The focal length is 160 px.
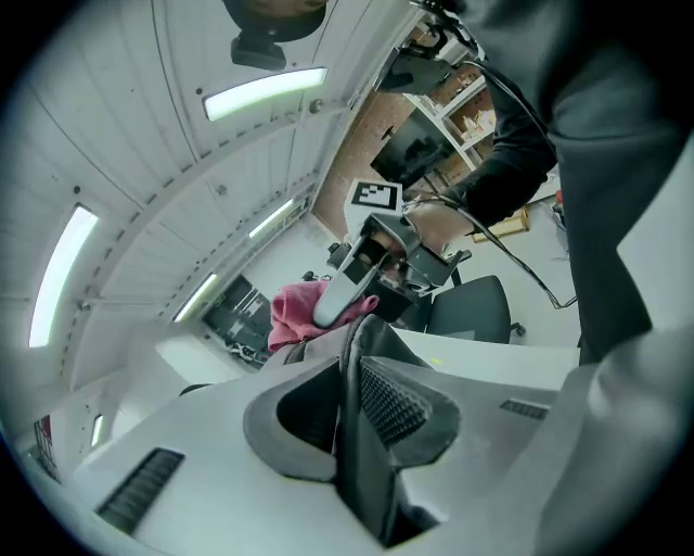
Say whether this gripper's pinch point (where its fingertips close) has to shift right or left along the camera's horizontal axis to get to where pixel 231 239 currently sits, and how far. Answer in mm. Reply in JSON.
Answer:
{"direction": "left", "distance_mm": 2502}

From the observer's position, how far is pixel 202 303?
10.943 ft

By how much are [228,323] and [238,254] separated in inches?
80.27

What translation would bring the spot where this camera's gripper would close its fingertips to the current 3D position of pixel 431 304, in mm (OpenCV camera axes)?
(585, 139, 992)

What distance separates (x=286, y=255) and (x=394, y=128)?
400.4cm

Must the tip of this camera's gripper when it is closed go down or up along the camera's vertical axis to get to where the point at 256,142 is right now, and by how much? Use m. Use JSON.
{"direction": "up", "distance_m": 1.639}

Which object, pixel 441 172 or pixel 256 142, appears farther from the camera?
pixel 441 172

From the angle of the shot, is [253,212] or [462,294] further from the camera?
[253,212]

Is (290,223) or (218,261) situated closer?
(218,261)

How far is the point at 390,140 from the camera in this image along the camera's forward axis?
196.9 cm

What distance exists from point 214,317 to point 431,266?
555.5cm

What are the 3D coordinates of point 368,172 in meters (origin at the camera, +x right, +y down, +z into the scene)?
(0.405, -2.157, 3.011)

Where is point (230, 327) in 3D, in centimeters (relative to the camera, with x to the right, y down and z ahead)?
(-340.5, 143.4, 407.1)

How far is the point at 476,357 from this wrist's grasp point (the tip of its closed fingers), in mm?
439

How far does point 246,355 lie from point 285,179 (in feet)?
14.672

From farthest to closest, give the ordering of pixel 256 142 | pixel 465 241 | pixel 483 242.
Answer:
pixel 465 241 → pixel 483 242 → pixel 256 142

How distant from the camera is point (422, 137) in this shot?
169.5 centimetres

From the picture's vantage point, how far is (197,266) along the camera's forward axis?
266.0 cm

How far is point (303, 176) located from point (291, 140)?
1468 mm

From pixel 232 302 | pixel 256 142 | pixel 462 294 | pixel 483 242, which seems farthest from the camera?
pixel 232 302

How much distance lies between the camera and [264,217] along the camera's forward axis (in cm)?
336.6

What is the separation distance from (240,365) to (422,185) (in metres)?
5.962

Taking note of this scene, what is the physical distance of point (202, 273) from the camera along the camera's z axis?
107.83 inches

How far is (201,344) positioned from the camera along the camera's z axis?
2.995 m

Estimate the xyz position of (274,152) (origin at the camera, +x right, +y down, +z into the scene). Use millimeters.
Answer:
(-1194, -2042, 2172)

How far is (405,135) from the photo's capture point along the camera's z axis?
179.7 cm

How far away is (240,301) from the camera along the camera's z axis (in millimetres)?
4231
